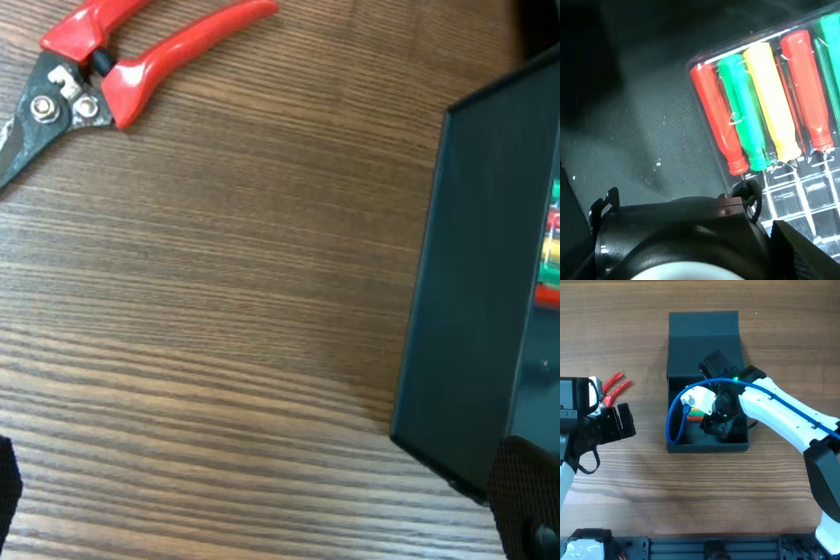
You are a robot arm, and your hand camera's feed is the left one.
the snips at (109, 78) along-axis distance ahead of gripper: 16.8 centimetres.
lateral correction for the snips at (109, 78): Left.
